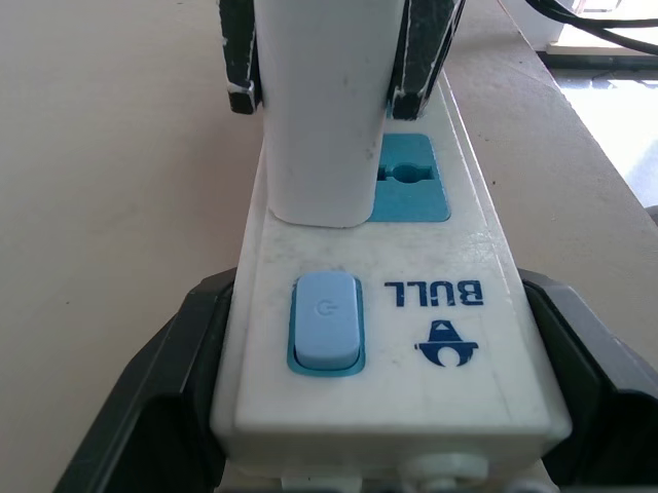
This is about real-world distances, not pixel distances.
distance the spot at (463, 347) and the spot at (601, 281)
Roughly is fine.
0.07 meters.
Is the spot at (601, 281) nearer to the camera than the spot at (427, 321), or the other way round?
The spot at (427, 321).
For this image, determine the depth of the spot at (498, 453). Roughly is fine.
0.07 meters.
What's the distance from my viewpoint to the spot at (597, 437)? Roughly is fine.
0.06 meters.
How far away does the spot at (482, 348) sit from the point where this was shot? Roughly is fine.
0.07 meters.
